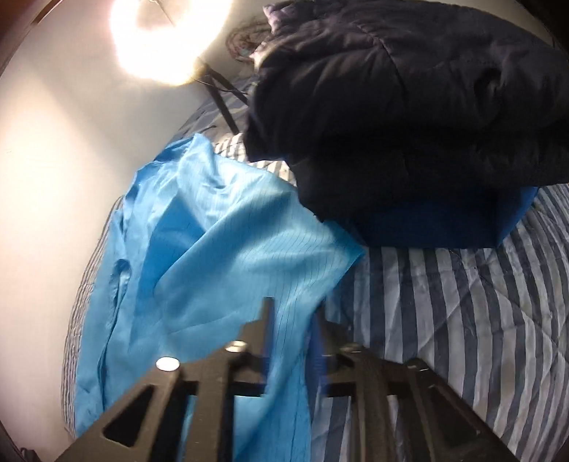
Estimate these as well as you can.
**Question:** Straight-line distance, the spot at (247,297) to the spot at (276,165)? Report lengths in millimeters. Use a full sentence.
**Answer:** The distance of the spot at (247,297) from the spot at (276,165) is about 178 millimetres.

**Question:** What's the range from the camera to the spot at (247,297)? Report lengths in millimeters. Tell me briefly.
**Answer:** The scene depth at the spot at (247,297) is 162 millimetres.

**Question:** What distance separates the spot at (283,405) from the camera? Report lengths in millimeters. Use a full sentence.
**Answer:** Measured from the camera, the spot at (283,405) is 104 millimetres away.

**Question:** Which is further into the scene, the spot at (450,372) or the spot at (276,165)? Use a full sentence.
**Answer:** Out of the spot at (450,372) and the spot at (276,165), the one further from the camera is the spot at (276,165).

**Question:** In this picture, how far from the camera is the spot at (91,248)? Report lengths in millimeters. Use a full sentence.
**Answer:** Along the camera's viewing axis, the spot at (91,248) is 463 millimetres out.

